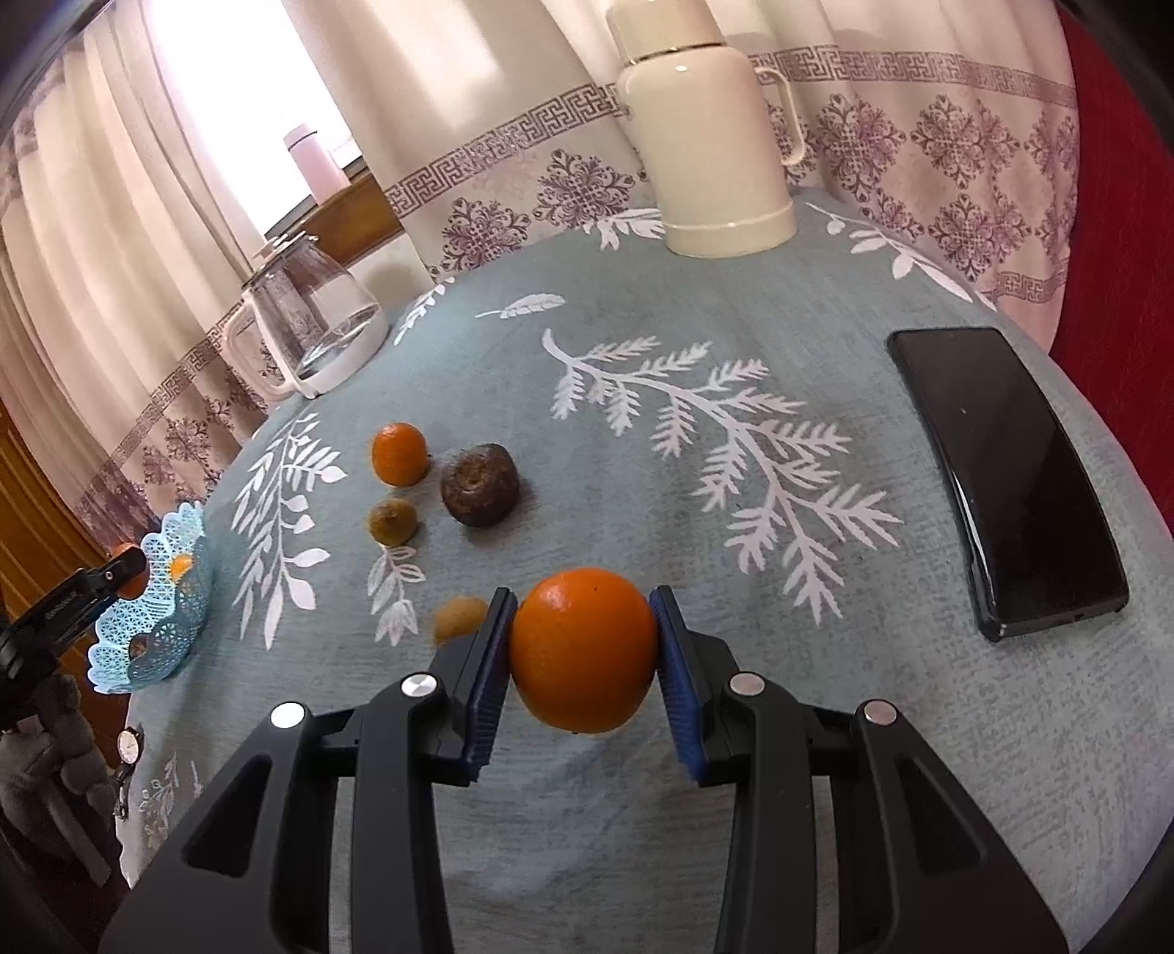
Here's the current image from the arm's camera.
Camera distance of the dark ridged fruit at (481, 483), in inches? about 8.2 inches
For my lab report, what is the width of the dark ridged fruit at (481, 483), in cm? about 3.9 centimeters
